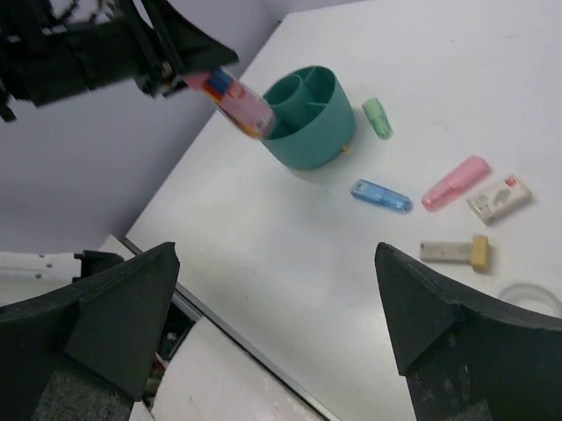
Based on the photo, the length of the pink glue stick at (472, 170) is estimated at 3.3 inches.
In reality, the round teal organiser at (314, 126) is 5.4 inches wide.
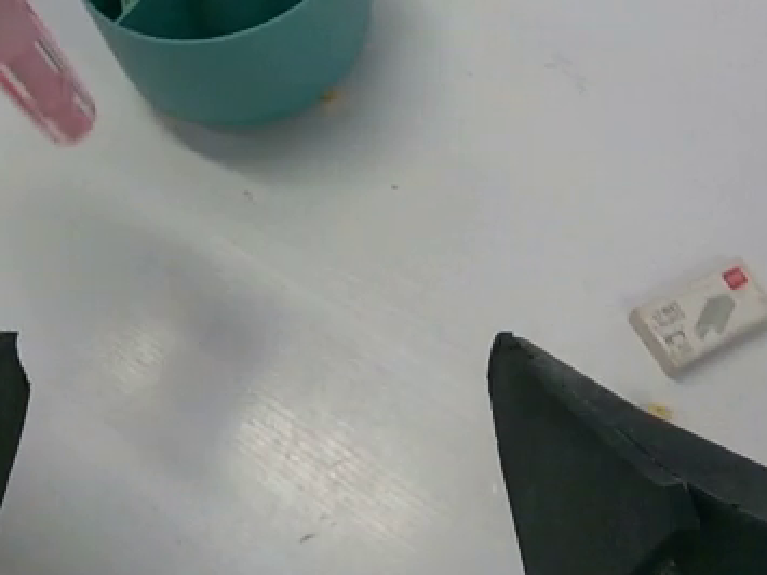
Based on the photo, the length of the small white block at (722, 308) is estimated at 2.2 inches.
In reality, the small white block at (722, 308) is 1.2 inches wide.
